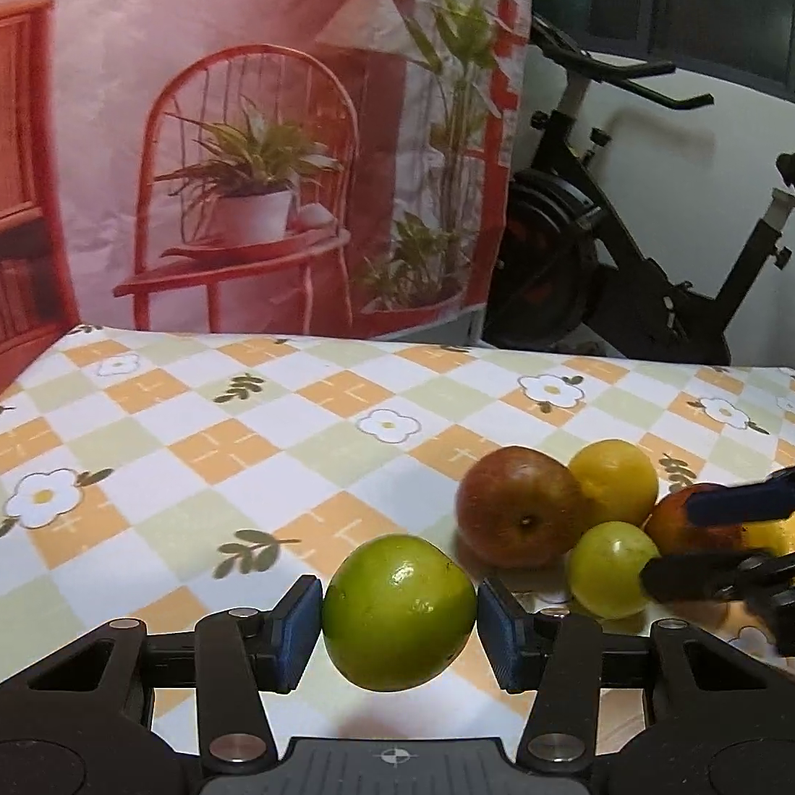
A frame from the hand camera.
Q: In the horizontal range covered by the yellow lemon and the yellow-orange round citrus, is the yellow lemon at the right or left end?
A: Right
Q: Which way, left or right in the image, would the yellow-orange round citrus be shoved if the yellow lemon were pushed straight into it?
A: Left
Q: If fog creeps into the image from the top edge, which of the yellow-orange round citrus or the round green fruit at pixel (398, 613) is swallowed first?
A: The yellow-orange round citrus
Q: Towing the round green fruit at pixel (398, 613) and the yellow-orange round citrus away from the lens together, is the round green fruit at pixel (398, 613) the trailing one?
A: Yes
Q: If the image were rotated 180 degrees, which side would the smaller yellow-green round fruit at pixel (614, 576) be on, left or right?
A: Left
